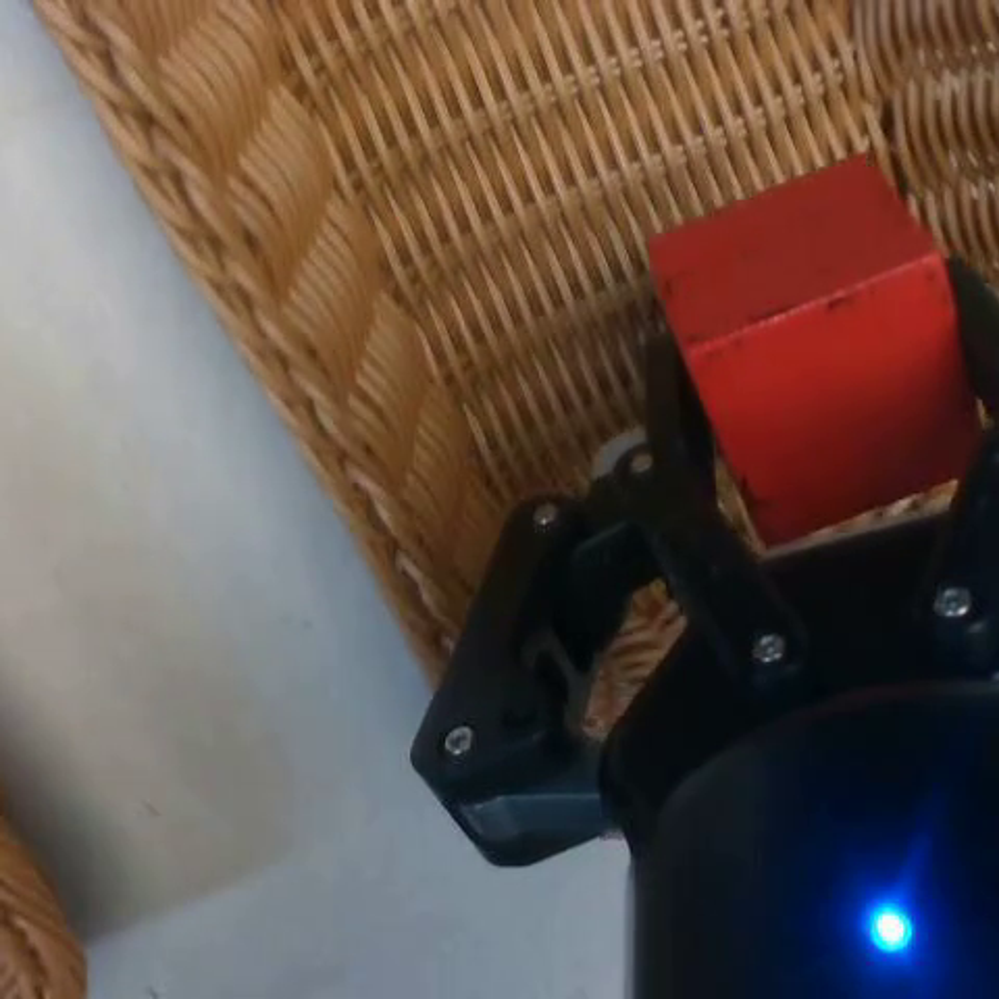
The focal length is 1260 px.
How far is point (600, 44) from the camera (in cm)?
29.8
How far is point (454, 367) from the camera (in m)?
0.318
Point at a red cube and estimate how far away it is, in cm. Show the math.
Pixel: (835, 386)
Endpoints: (701, 398), (952, 297)
Apparent size = sqrt((952 - 701)^2 + (398 - 297)^2) = 271 px
Real size: about 4.2 cm
Depth = focal length * real size / apparent size = 1260 * 4.2 / 271 = 19.5 cm
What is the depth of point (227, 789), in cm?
36.6
